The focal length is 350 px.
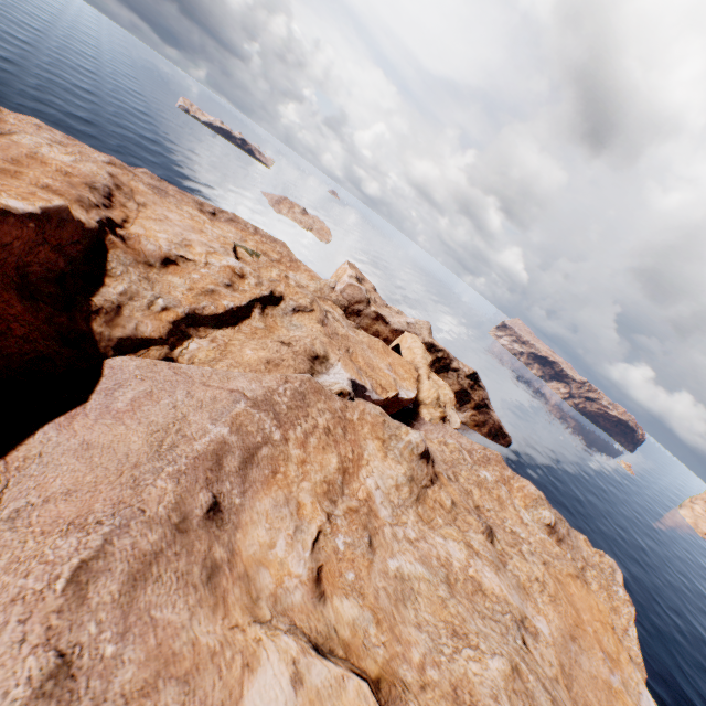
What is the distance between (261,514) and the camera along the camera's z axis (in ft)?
58.5

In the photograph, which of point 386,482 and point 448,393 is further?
point 448,393

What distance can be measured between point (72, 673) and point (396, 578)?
15339 millimetres

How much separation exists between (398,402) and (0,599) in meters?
38.0

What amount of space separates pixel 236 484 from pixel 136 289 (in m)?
18.1

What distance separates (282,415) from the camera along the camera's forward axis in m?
23.4

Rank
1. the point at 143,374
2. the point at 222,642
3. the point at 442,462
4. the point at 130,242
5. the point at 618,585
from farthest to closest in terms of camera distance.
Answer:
the point at 618,585 > the point at 442,462 > the point at 130,242 > the point at 143,374 > the point at 222,642

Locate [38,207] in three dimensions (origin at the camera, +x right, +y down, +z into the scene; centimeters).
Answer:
(-1695, -781, 1900)

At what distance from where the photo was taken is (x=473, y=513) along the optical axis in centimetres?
3098

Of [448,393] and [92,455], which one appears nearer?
[92,455]

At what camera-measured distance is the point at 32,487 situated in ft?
46.7

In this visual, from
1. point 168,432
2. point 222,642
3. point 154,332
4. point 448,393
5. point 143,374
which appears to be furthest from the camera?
point 448,393

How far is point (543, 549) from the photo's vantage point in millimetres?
31312

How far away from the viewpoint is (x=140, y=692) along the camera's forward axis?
1015 centimetres

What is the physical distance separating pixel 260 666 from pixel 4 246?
21.1 meters

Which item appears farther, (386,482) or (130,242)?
(130,242)

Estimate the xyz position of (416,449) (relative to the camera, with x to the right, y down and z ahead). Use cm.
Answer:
(532, 810, 2962)

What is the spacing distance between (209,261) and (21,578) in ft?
102

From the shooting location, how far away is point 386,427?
3125 centimetres

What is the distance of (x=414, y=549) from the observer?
2302 cm

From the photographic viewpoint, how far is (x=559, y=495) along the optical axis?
7700 centimetres

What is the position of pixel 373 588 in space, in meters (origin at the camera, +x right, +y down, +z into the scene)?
(1.11, 12.77, 19.14)

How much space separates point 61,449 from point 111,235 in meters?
19.1
